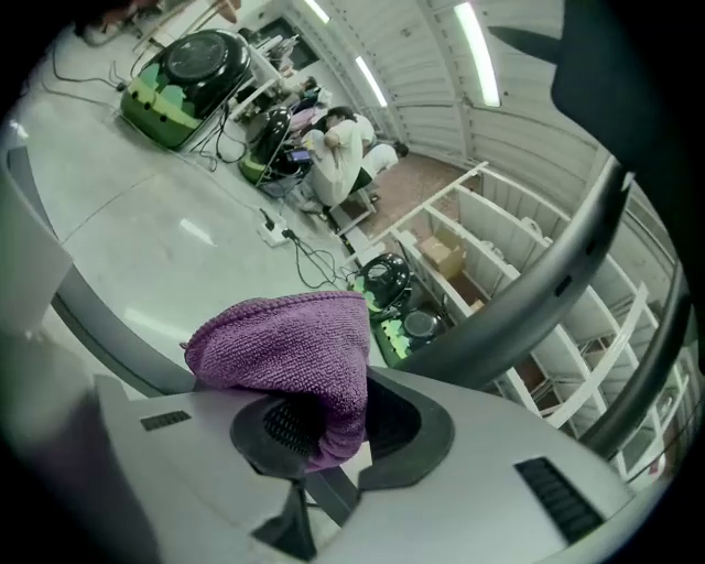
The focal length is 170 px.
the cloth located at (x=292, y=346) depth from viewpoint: 7 cm.
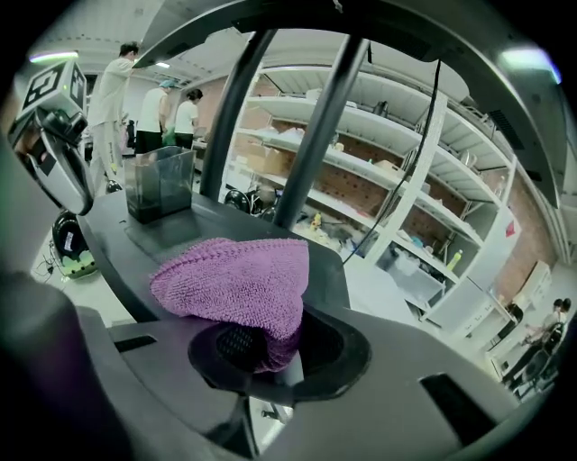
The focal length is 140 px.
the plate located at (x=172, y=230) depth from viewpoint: 16 cm.
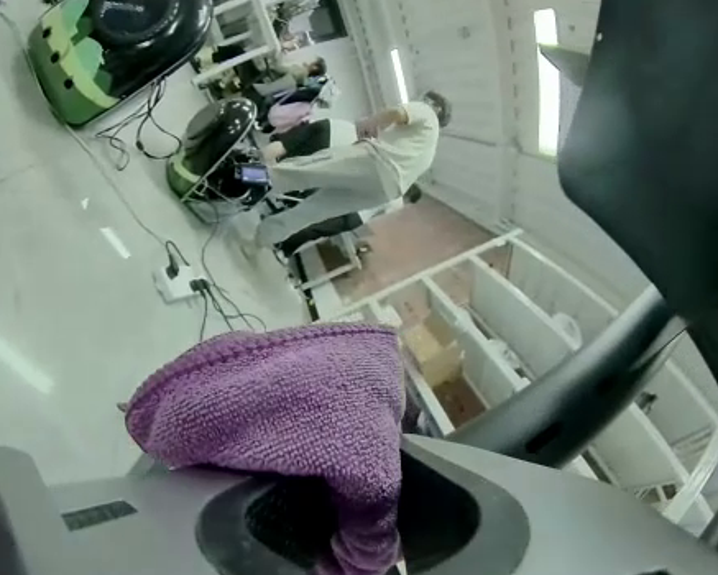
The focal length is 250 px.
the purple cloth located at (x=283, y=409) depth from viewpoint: 7 cm.
